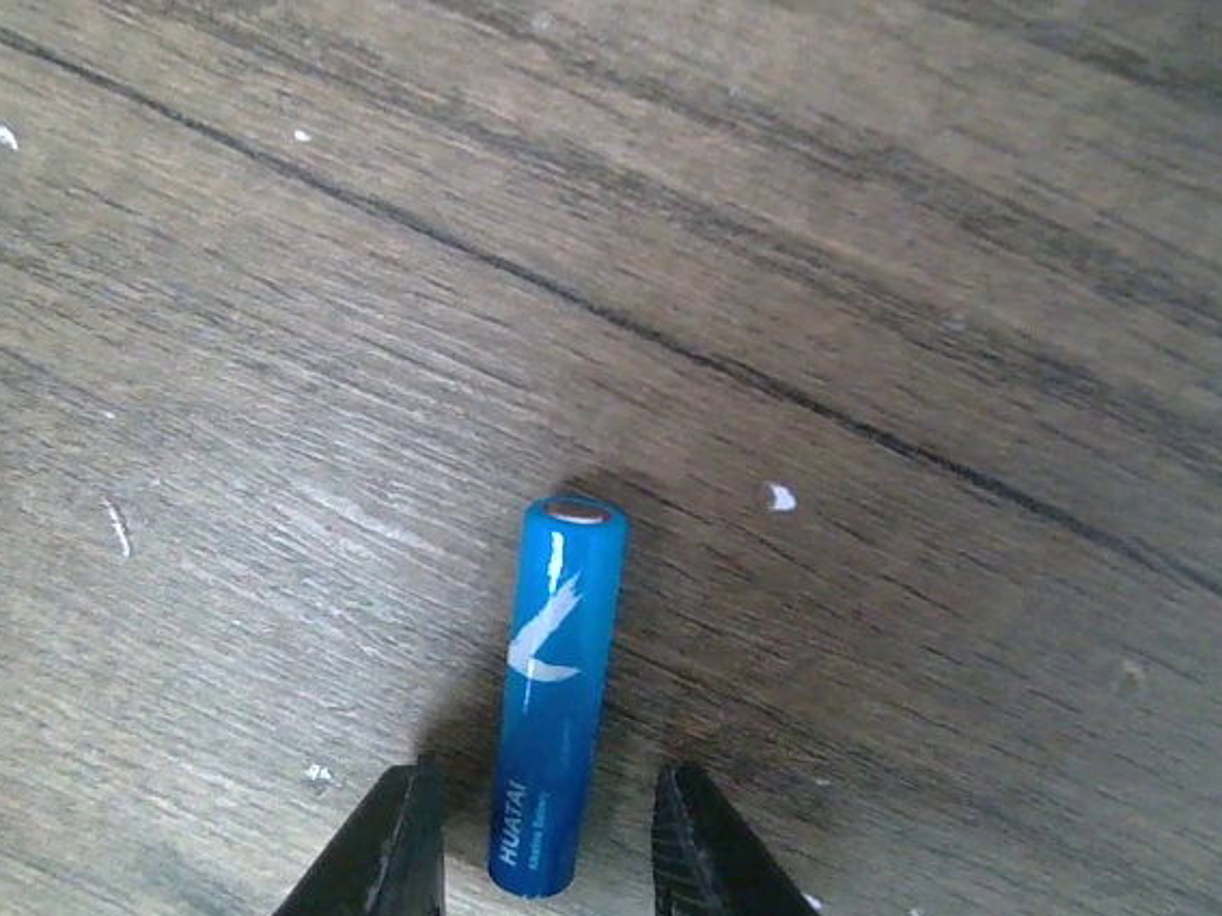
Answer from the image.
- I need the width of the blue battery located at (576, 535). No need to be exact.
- 1cm, roughly.
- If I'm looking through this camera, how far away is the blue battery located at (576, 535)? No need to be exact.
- Close to 8cm.
